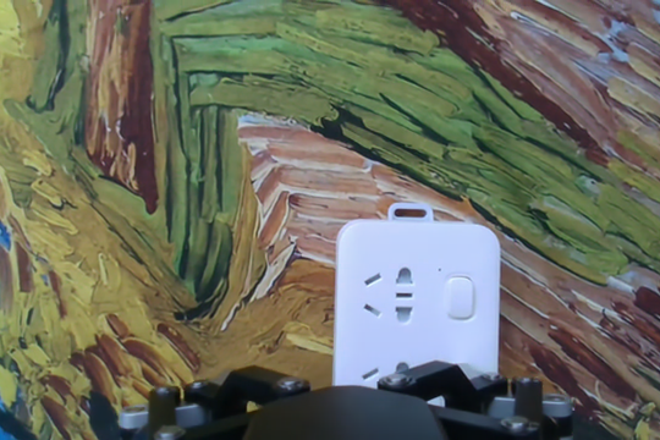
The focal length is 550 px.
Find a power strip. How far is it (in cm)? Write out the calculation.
Position in the image: (416, 262)
Endpoints: (336, 294), (499, 297)
Span in the image = √((499 - 336)² + (297 - 294)²) = 163 px
True span ≈ 7.4 cm
Depth = focal length × true span / span in the image = 550 × 7.4 / 163 = 25.0 cm
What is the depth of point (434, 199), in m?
0.28
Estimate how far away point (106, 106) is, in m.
0.27
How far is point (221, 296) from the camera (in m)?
0.27
